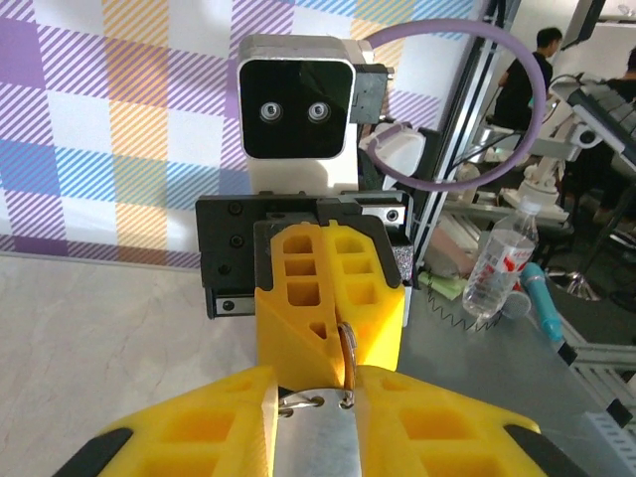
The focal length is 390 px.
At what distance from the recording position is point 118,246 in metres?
0.727

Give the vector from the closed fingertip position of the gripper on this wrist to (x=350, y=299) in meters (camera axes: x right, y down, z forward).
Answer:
(0.012, -0.016, 0.036)

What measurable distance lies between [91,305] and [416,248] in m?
0.562

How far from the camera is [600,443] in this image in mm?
511

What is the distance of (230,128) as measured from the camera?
2.101ft

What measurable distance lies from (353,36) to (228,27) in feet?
0.613

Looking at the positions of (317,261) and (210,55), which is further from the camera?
(210,55)

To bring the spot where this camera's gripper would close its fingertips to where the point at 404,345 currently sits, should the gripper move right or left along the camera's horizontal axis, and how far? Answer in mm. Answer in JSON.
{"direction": "right", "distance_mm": 143}

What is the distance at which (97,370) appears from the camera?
47.0 centimetres

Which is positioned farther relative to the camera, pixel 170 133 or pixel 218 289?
pixel 170 133

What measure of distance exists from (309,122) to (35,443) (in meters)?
0.437

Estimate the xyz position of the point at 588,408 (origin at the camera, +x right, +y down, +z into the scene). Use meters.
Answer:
(0.402, 0.246, 0.561)

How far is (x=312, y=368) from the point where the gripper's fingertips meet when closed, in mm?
19

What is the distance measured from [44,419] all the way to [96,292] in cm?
21.4

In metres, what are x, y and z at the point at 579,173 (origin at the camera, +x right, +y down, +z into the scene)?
(2.158, -0.537, 3.116)

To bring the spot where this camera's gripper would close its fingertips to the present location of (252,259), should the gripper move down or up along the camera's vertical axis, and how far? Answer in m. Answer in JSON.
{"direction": "up", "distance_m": 0.026}

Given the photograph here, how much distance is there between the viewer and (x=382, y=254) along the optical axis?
0.140 metres

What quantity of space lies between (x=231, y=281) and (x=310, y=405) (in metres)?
0.081

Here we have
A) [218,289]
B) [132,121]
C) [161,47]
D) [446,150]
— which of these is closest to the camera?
[218,289]

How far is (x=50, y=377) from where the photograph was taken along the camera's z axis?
450 mm

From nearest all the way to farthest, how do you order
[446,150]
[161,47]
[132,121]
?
1. [161,47]
2. [132,121]
3. [446,150]

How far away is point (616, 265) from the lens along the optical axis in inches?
119.49

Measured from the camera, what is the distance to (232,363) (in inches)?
20.45

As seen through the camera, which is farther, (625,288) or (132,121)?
(625,288)

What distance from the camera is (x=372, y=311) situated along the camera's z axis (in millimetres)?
120

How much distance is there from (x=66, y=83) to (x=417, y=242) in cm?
64.4

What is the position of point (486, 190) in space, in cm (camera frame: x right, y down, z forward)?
(58.9, -16.8, 131.5)
